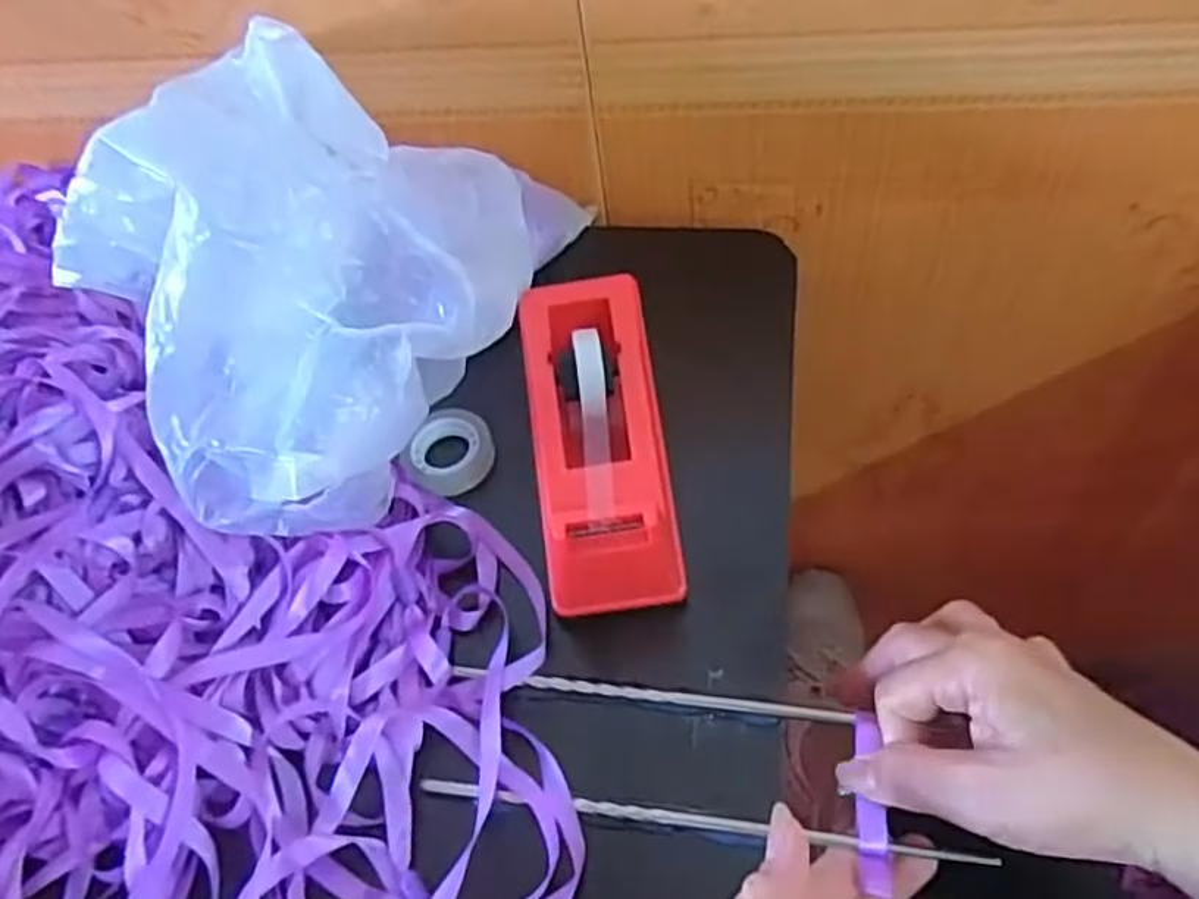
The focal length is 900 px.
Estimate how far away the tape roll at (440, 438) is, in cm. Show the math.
Opposite edges: (479, 416), (425, 489)
True span ≈ 4.7 cm
Apparent span = sqrt((479 - 425)^2 + (489 - 416)^2) = 91 px
Depth = focal length * true span / apparent span = 900 * 4.7 / 91 = 46.5 cm
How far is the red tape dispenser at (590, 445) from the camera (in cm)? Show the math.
Opposite edges: (574, 281), (620, 610)
True span ≈ 15.5 cm
Apparent span = sqrt((620 - 574)^2 + (610 - 281)^2) = 332 px
Depth = focal length * true span / apparent span = 900 * 15.5 / 332 = 42.0 cm
